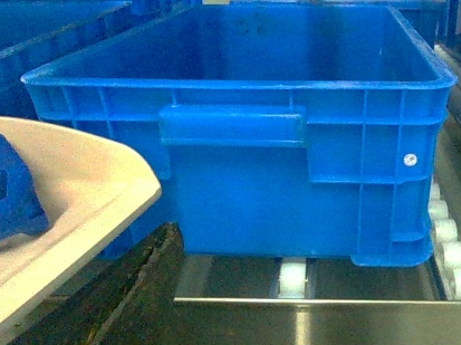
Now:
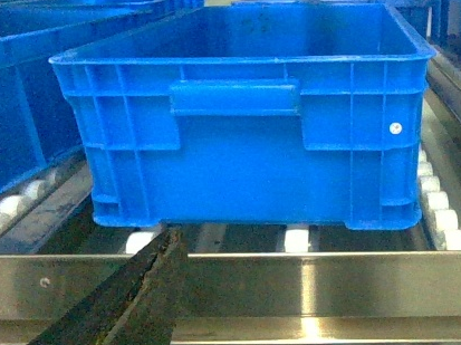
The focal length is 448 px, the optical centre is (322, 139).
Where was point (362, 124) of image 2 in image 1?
[369, 157]
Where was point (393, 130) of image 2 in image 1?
[407, 161]
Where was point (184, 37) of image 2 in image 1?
[179, 39]
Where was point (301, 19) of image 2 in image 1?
[302, 21]
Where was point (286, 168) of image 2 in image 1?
[284, 200]
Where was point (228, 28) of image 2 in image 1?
[221, 29]
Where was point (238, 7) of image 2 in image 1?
[234, 6]
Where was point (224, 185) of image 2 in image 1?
[217, 217]
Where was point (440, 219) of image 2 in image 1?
[448, 252]
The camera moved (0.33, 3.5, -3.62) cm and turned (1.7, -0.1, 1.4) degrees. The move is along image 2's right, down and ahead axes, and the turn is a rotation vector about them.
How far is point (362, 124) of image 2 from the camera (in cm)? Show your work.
In image 1: (369, 157)
Lens distortion: small
Corrected for the turn = (369, 157) rotated by (-1.7, 0.1, -1.4) degrees = (370, 169)
Disparity in y = 169 - 124 = 45 px
Pixels from centre = 169 - 139 = 30 px
Depth = (focal length * move down - pixels from centre * move ahead) / disparity = (448 * 3.5 - 30 * (-3.62)) / 45 = (1568 - (-108.6)) / 45 = 1676.6 / 45 = 37.3 cm
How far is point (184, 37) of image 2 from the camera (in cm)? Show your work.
In image 1: (179, 39)
Lens distortion: small
Corrected for the turn = (179, 39) rotated by (-1.7, 0.1, -1.4) degrees = (178, 56)
Disparity in y = 56 - 37 = 19 px
Pixels from centre = 56 - 139 = -83 px
Depth = (focal length * move down - pixels from centre * move ahead) / disparity = (448 * 3.5 - (-83) * (-3.62)) / 19 = (1568 - 300.46) / 19 = 1267.54 / 19 = 66.7 cm
